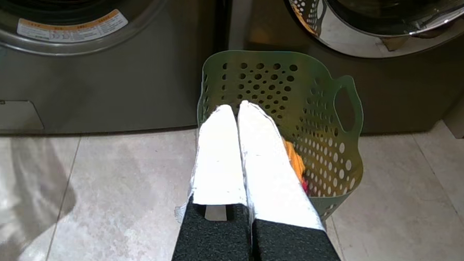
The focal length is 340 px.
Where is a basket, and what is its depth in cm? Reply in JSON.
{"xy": [280, 79], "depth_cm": 82.9}
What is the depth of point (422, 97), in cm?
93.4
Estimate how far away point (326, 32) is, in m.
0.746
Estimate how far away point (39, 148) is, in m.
0.958
